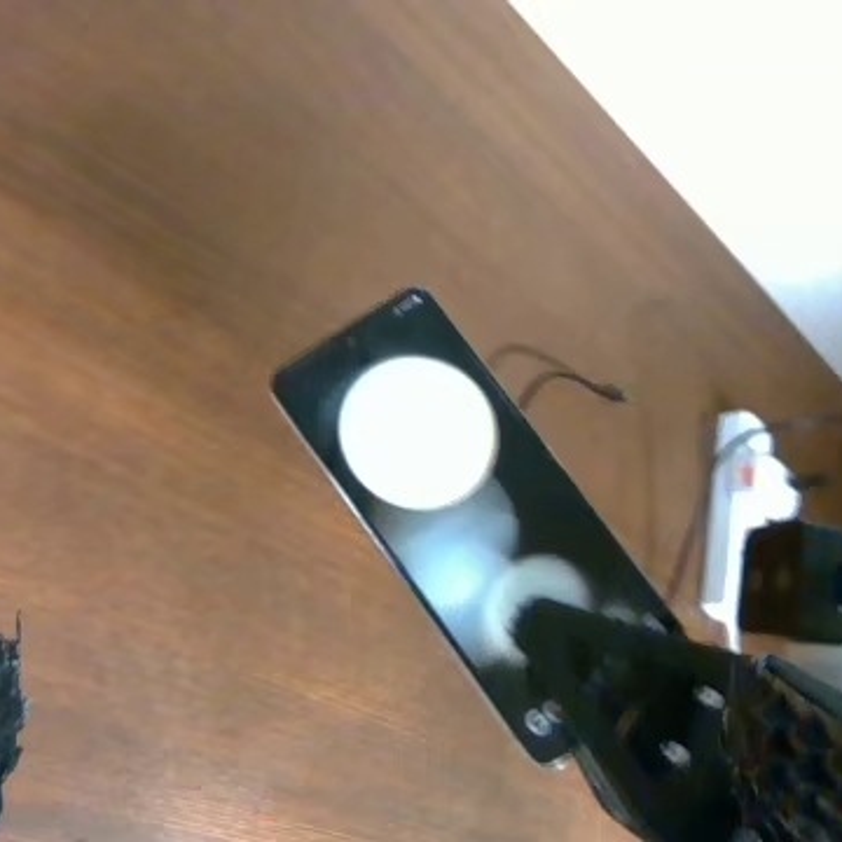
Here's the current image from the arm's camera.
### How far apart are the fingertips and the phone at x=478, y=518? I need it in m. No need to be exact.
Roughly 0.17 m.

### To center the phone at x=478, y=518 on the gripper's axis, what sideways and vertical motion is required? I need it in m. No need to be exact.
Right: 0.03 m; down: 0.07 m.

